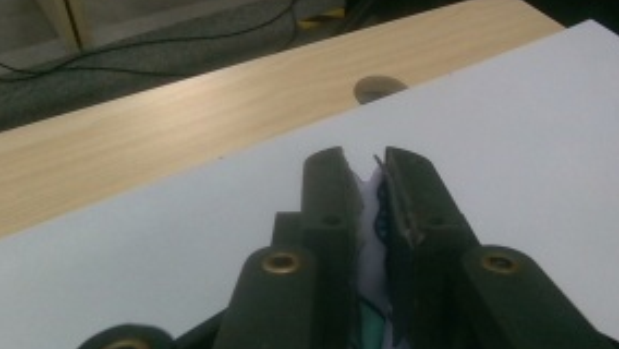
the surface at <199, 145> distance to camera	32 centimetres
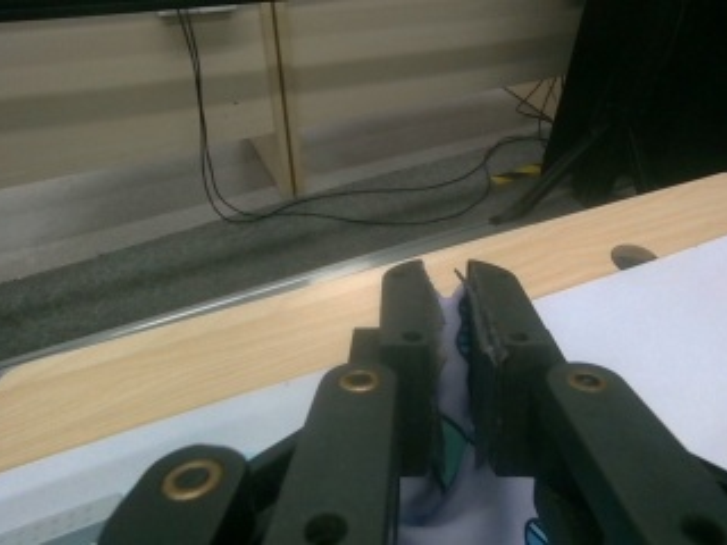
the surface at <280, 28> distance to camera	123 centimetres
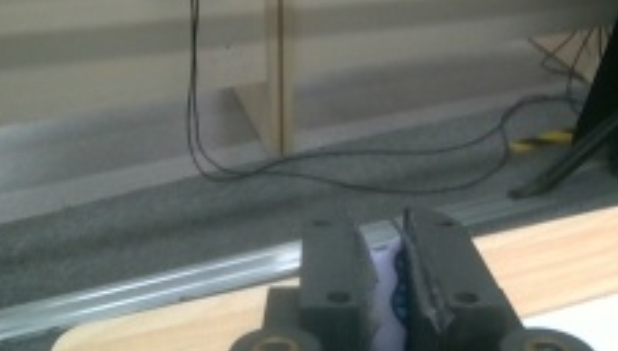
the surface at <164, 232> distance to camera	140 centimetres
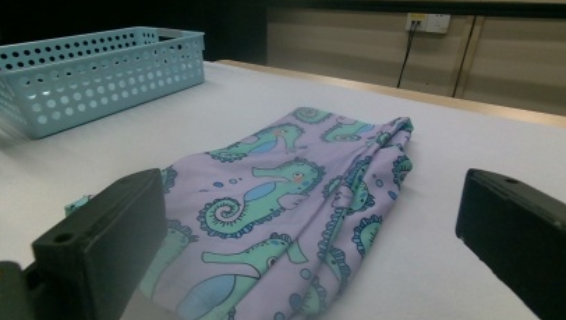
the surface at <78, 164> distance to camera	32 centimetres
